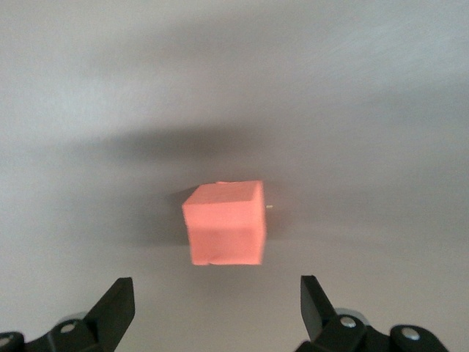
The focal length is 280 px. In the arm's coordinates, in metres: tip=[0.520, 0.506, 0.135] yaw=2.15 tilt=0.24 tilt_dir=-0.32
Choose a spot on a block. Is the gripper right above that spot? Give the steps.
Block: at (223, 224)
Spot straight below the gripper: (237, 230)
Error right in the picture ~ -0.011 m
Error up in the picture ~ 0.005 m
Picture right, in the arm's axes = (cos(yaw), sin(yaw)) = (cos(2.15), sin(2.15)) = (-0.547, 0.837)
Picture up, in the arm's axes = (-sin(yaw), cos(yaw)) = (-0.837, -0.547)
Move = error right * picture right + error up * picture up = -0.011 * (-0.547, 0.837) + 0.005 * (-0.837, -0.547) = (0.002, -0.012) m
New position = tip + move = (0.520, 0.506) + (0.002, -0.012) = (0.522, 0.494) m
Length of the move = sqrt(0.002**2 + (-0.012)**2) = 0.012 m
Lined up (within 0.02 m)? 0.012 < 0.02, so yes
